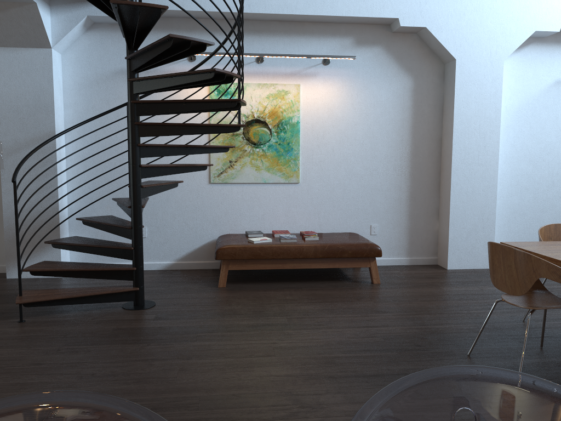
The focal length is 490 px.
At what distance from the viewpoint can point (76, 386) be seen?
114 inches

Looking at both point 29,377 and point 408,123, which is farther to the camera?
point 408,123

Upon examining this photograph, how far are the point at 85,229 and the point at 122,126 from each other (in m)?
1.32

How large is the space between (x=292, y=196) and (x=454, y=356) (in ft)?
10.2

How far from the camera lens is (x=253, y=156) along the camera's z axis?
19.4 ft

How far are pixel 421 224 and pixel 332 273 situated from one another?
1405 millimetres

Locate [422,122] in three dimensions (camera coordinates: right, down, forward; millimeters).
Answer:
(1783, -1107, 6115)

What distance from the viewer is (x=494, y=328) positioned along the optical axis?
3.93 meters

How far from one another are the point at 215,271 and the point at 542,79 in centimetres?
481

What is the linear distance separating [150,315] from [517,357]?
2902 millimetres

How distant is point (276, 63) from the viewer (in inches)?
230

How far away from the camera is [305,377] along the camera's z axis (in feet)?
9.94

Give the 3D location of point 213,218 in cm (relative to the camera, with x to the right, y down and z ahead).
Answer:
(-82, 10, 597)

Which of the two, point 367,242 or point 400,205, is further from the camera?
point 400,205

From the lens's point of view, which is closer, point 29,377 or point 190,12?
point 29,377

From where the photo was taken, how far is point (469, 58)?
5.79 meters

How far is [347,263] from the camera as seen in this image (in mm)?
5305

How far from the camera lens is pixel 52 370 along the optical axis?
10.2 ft

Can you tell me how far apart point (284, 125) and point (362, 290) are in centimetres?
221

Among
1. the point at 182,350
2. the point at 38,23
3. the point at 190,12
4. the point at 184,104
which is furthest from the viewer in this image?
the point at 190,12

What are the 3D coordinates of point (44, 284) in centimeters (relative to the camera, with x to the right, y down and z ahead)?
(-254, 80, 523)

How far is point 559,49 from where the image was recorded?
6.20 m

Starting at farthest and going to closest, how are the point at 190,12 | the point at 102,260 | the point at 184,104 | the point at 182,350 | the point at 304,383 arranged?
the point at 102,260 → the point at 190,12 → the point at 184,104 → the point at 182,350 → the point at 304,383
